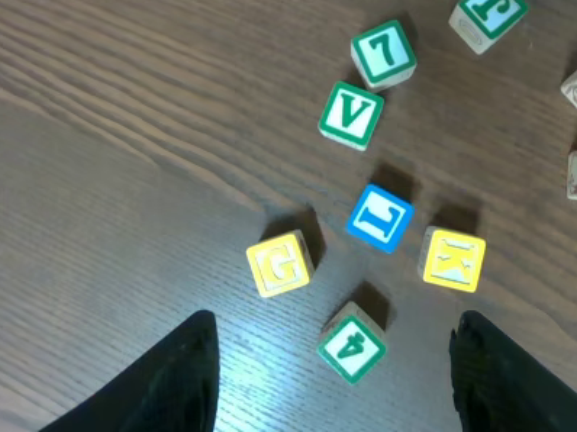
- To bring the blue block at 377,223 into the middle of the view after focusing on the yellow block at 277,257, should I tell the operator to pan right or left?
- right
- In image pixel coordinates, with x growing rightward, does the blue block at 377,223 have a larger x value than the yellow block at 277,257?
- yes
